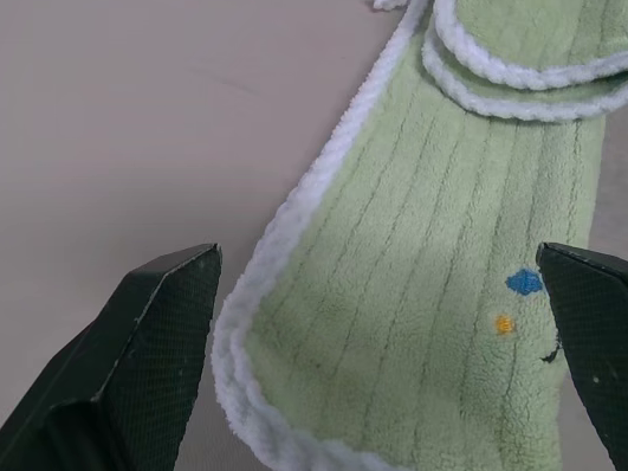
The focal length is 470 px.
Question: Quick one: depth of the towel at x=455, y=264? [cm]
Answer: 16.5 centimeters.

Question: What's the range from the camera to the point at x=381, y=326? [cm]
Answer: 15.1 centimeters.

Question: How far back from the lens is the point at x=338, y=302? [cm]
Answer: 15.6 centimeters.

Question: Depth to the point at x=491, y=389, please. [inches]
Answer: 5.2 inches.

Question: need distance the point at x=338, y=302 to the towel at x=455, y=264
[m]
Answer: 0.045 meters.

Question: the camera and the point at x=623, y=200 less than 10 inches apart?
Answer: Yes.

